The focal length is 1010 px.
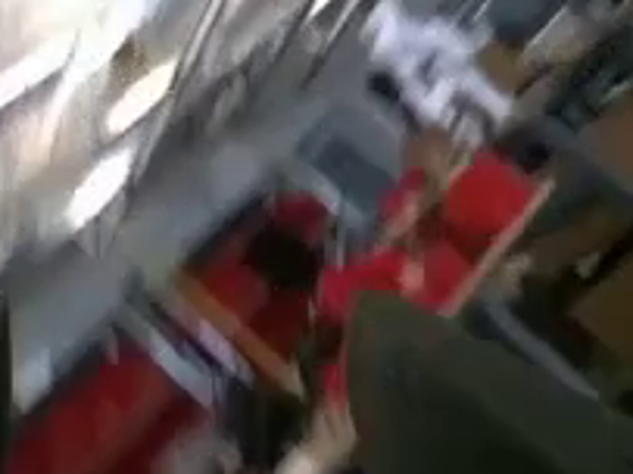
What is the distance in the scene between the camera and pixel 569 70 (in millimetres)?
3749

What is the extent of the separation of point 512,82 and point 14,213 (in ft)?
8.438

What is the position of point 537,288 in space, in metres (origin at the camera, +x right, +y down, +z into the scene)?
(0.766, 0.177, 3.936)

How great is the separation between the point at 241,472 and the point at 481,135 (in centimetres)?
145.8

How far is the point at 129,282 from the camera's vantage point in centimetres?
505.6

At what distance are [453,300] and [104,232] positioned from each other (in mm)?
2792

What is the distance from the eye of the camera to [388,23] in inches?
141.40

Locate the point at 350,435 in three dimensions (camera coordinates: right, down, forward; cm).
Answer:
(7.1, 49.8, 268.1)

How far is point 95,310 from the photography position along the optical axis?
4.788 metres

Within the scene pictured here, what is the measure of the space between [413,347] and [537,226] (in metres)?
3.790

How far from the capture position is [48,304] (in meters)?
4.912

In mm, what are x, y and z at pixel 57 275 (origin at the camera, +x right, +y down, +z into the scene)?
(-1326, 208, 5078)

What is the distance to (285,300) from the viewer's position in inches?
195.36

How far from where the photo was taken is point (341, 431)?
2731 millimetres

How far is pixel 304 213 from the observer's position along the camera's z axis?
496.3 centimetres

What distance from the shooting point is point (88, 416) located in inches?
172.67
